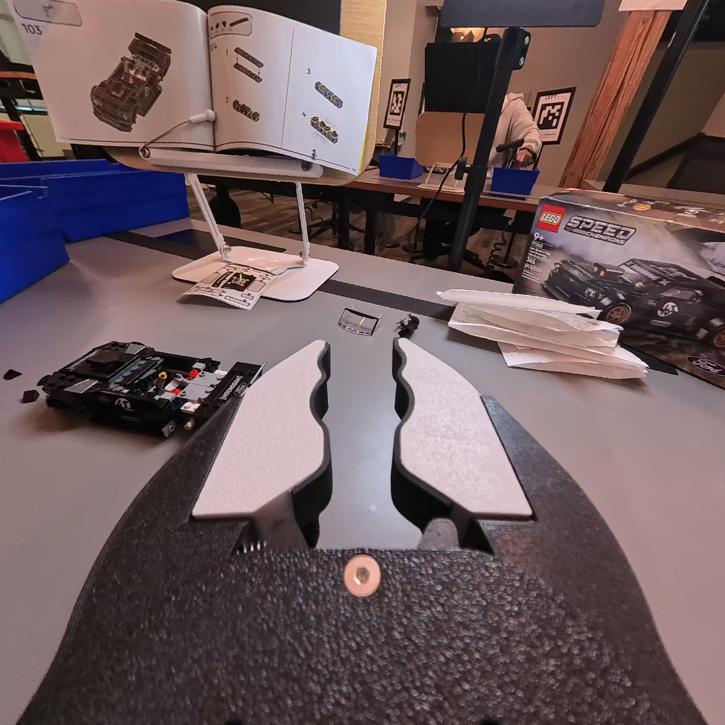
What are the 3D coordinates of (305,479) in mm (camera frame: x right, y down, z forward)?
(-13, 26, 69)

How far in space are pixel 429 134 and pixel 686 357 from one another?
5.121 ft

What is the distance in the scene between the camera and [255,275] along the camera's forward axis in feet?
1.486

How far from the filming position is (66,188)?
0.510 metres

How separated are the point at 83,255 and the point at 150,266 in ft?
0.414

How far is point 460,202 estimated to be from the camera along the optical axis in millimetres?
1407

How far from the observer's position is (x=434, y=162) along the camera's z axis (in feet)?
5.091

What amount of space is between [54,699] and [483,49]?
1694mm

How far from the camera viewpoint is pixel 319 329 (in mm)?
369

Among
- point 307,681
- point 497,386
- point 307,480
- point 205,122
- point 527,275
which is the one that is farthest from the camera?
point 527,275

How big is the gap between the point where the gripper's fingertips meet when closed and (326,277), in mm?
370

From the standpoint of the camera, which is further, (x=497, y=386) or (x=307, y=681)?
(x=497, y=386)

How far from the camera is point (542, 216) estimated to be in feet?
1.318

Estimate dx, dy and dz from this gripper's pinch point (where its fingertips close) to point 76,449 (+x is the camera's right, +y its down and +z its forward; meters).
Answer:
(-0.205, 0.070, 0.074)

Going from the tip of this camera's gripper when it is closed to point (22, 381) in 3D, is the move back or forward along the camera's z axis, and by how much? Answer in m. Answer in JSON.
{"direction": "forward", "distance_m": 0.124}

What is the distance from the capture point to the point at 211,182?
2080 mm

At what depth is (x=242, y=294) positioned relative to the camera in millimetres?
409

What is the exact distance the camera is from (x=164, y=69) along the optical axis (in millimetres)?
324

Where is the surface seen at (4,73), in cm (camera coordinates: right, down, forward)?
(-246.1, -198.3, 209.0)

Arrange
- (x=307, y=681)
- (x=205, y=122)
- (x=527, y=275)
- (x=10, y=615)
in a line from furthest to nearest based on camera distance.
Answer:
(x=527, y=275) > (x=205, y=122) > (x=10, y=615) > (x=307, y=681)

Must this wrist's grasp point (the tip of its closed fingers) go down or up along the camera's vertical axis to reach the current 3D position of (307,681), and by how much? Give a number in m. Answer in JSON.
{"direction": "down", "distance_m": 0.049}

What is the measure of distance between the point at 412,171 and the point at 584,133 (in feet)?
3.886

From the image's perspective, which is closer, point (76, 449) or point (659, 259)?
point (76, 449)

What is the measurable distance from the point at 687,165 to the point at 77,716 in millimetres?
2727

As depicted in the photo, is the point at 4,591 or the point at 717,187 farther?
the point at 717,187

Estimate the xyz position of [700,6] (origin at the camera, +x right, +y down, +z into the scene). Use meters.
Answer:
(0.917, -0.967, 0.825)

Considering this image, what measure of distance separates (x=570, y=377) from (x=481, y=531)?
32.9 cm
